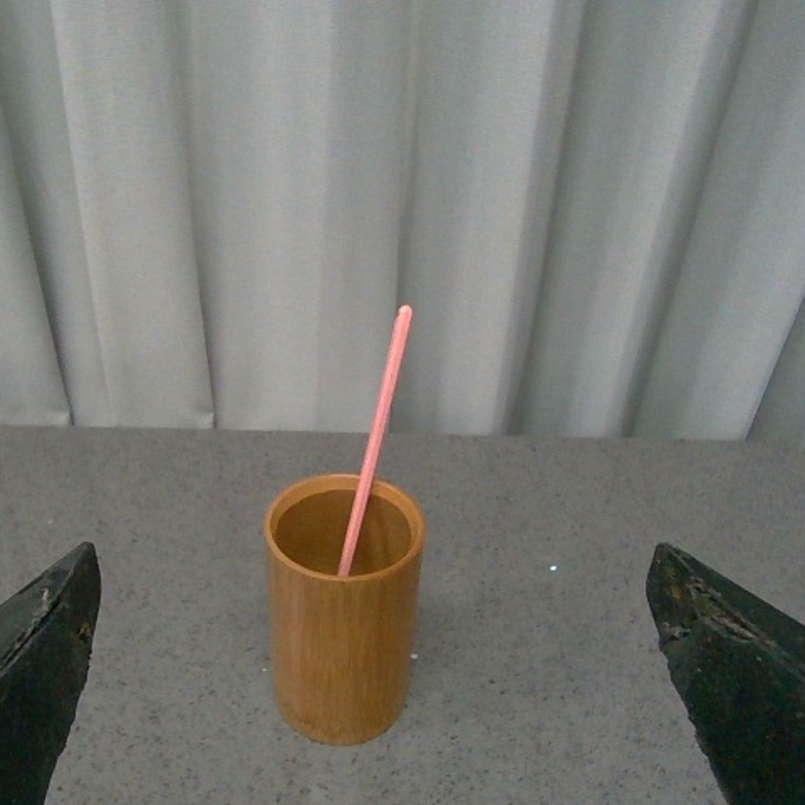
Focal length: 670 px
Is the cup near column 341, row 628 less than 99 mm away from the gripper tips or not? No
